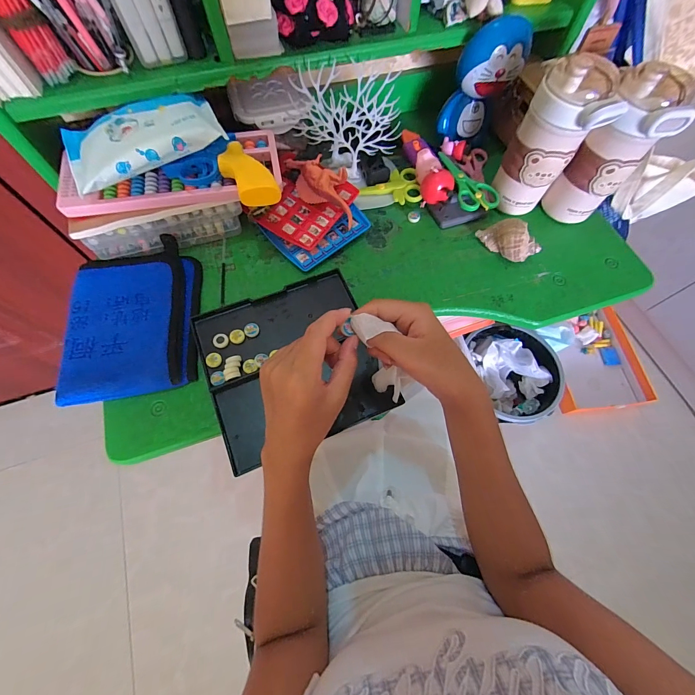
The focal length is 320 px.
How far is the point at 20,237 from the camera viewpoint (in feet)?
1.935

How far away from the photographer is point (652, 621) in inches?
36.52

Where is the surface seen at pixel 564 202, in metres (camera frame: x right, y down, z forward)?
(0.315, -0.210, 0.464)

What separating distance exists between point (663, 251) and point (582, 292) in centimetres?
118.4

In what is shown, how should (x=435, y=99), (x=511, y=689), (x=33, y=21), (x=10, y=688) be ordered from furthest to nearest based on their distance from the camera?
(x=10, y=688) → (x=435, y=99) → (x=33, y=21) → (x=511, y=689)

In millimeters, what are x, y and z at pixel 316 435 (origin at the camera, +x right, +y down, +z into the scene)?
(-26, 72, 262)

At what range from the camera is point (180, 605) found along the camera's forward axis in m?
0.848

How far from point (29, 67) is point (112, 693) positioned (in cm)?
125.0

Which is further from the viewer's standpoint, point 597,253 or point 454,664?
point 597,253

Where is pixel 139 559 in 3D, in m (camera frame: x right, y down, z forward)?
(-0.568, 0.579, 0.874)

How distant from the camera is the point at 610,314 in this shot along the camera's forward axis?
3.698 ft

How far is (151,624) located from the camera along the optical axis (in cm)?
83.0

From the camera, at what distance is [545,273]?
0.454 m

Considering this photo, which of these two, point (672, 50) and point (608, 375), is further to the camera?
point (608, 375)

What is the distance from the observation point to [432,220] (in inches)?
19.00

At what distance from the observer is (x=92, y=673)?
2.630 feet

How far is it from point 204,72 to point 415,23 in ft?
0.888

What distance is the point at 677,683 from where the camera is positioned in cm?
19.7

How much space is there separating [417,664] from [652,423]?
1.224 metres

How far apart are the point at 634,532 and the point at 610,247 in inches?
37.34

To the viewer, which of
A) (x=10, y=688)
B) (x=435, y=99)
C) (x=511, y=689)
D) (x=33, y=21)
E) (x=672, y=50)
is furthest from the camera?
(x=10, y=688)

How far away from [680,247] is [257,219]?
4.921 ft

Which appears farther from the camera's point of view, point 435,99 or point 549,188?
point 435,99
